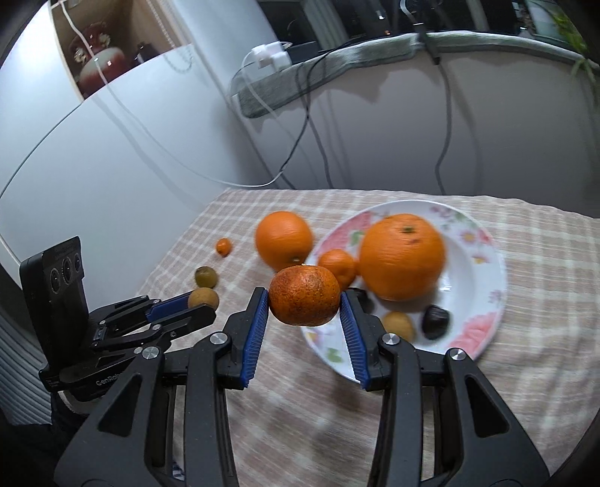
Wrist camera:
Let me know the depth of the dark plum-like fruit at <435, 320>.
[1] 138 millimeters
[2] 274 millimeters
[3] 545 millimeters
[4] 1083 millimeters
1
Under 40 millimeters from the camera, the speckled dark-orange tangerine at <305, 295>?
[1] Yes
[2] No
2
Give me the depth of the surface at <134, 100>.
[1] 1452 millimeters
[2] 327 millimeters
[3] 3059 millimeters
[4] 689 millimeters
2
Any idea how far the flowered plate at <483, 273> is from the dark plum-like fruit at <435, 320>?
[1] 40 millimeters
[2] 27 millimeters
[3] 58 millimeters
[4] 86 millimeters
3
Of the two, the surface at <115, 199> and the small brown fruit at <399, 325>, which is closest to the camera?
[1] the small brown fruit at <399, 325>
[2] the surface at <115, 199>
1
